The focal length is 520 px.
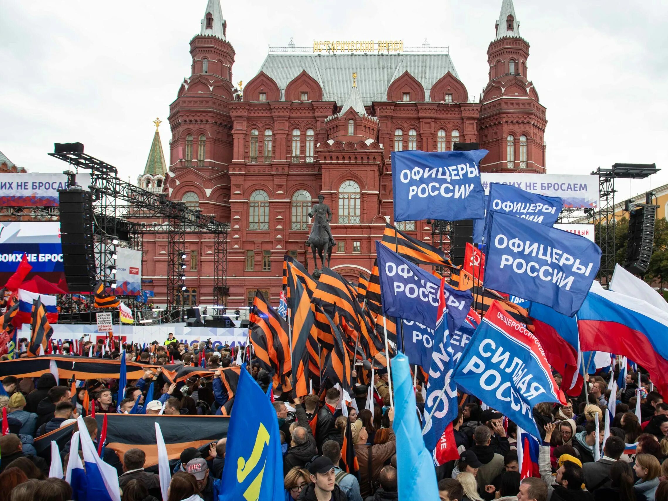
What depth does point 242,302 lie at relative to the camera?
42.8 meters

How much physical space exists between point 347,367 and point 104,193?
2175 centimetres

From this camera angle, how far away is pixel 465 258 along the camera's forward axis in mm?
11244

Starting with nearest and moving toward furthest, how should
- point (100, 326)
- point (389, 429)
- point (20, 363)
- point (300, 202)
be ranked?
point (389, 429) < point (20, 363) < point (100, 326) < point (300, 202)

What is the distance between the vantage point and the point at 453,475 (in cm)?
521

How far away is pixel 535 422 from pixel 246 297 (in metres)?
39.2

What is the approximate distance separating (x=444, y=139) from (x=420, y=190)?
41.5 meters

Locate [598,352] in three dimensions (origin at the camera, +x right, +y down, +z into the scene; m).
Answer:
(4.52, 1.75, 8.93)

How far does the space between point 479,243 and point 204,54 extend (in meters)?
43.9

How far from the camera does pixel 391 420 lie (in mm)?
6386

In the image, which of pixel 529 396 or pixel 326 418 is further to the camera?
pixel 326 418

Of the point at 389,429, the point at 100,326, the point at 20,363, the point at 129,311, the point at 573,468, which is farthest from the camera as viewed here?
the point at 129,311

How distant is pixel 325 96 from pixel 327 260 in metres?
31.9

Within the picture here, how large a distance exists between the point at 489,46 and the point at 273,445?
167 ft

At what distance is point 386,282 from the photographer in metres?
6.83

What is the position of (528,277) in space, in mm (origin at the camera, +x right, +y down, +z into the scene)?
(2335, 319, 6279)

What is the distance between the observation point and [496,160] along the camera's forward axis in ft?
152

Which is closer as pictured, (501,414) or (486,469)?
(486,469)

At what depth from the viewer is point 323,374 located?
349 inches

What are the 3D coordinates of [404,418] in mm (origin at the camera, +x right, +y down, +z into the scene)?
(489, 1162, 3635)

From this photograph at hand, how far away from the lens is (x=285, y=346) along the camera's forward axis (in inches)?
360

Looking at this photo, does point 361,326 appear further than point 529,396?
Yes

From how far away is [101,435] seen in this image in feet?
18.0
